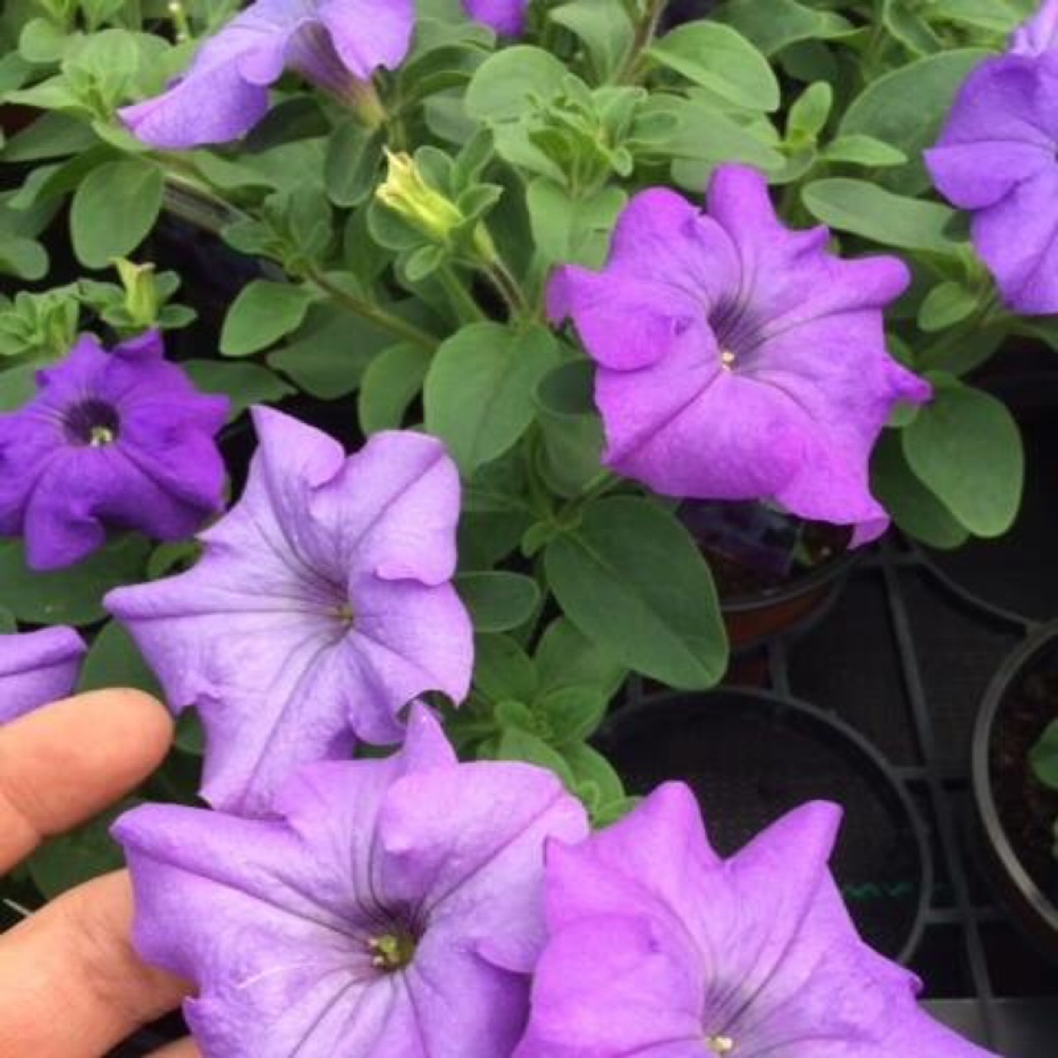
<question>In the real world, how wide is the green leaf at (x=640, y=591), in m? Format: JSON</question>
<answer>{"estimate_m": 0.032}</answer>
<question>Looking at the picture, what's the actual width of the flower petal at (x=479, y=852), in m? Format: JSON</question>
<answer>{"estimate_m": 0.040}</answer>
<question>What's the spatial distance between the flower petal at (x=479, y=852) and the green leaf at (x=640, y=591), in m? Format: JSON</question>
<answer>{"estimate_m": 0.100}</answer>
